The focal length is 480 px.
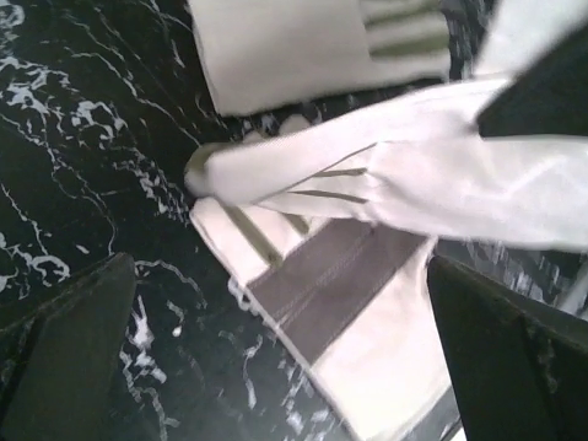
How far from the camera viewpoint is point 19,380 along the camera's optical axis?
0.281 ft

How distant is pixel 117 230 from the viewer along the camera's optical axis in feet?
1.22

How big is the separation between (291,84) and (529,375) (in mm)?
374

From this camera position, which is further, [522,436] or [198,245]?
[198,245]

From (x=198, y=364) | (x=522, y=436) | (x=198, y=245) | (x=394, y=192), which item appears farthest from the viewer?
(x=198, y=245)

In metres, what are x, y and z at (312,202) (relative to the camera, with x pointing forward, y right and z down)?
(0.281, 0.011, -0.011)

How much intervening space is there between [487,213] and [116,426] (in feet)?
0.93

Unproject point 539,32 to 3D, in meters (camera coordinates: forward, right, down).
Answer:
(0.196, 0.101, -0.077)

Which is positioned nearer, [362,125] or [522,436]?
[522,436]

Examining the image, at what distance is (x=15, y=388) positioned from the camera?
84mm

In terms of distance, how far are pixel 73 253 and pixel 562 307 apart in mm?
416

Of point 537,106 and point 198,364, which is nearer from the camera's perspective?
point 537,106

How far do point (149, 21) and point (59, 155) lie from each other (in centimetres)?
14.8

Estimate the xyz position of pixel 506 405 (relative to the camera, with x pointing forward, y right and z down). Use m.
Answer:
(0.100, 0.043, 0.038)

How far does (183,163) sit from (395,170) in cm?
20.8

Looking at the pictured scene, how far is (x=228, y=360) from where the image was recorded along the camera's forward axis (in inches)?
14.32

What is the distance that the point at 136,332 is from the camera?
1.165 feet

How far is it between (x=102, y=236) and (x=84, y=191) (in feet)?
0.13

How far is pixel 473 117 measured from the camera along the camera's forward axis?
226 mm

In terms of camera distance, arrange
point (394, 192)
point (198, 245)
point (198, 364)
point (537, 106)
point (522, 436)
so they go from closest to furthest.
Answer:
point (522, 436)
point (537, 106)
point (394, 192)
point (198, 364)
point (198, 245)

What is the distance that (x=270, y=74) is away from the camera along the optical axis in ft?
1.40

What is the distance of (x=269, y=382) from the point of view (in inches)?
14.41

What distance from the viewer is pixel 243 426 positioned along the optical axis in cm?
35.4
